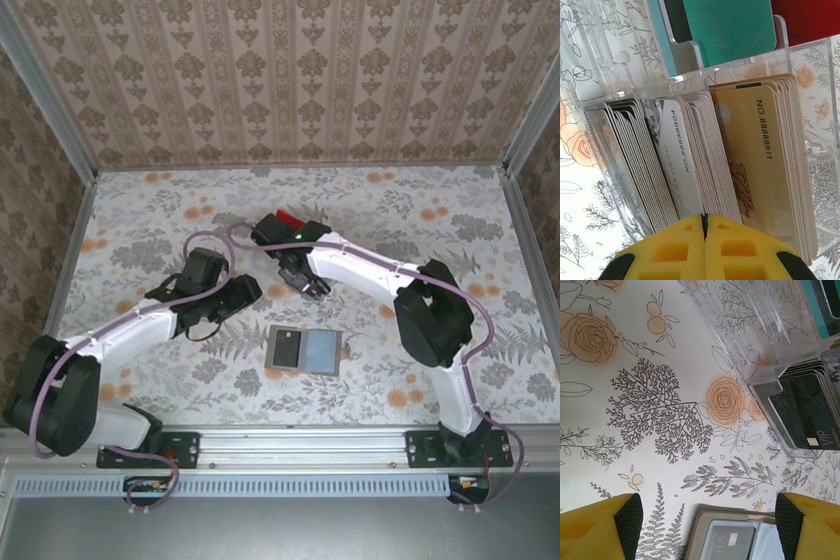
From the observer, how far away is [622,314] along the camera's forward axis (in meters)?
0.14

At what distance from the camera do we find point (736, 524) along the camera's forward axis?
0.20 m

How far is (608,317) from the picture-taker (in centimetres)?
13.3

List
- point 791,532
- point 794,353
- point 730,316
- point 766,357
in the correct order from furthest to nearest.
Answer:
point 794,353 → point 766,357 → point 730,316 → point 791,532

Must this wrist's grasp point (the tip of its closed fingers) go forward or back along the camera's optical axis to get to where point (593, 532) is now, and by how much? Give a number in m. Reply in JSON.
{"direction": "back", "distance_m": 0.031}

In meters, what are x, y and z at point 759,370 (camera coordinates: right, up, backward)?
(0.055, 0.046, -0.207)

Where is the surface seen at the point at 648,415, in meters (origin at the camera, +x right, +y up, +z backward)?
(-0.034, 0.003, -0.151)

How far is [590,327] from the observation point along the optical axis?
0.421 feet

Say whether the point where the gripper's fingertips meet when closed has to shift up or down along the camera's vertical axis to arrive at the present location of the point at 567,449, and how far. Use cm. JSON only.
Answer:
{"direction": "up", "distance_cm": 1.8}

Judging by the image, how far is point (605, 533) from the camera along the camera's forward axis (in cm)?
6.3

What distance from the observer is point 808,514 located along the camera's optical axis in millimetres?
69

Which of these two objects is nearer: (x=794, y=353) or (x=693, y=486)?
(x=693, y=486)

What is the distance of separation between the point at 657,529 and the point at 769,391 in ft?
0.45

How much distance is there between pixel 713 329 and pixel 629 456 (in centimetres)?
11.2

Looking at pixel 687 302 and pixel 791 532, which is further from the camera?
pixel 687 302

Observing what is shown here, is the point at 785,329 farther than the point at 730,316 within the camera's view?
Yes

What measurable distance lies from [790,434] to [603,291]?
18.6 cm

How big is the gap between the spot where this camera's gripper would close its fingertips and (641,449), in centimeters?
7.3

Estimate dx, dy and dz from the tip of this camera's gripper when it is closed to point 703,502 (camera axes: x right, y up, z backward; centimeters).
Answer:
(-0.1, -3.2, -9.0)

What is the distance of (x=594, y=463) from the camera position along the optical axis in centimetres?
13.5

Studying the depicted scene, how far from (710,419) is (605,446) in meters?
0.08

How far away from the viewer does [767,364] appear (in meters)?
0.21

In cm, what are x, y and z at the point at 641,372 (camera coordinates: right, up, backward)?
(-3.8, 3.1, -14.7)

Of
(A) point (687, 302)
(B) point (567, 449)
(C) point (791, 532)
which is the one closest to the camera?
(C) point (791, 532)

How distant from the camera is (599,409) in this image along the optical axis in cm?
13.5

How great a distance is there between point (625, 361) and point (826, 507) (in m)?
0.13

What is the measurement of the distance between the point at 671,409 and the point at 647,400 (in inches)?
0.73
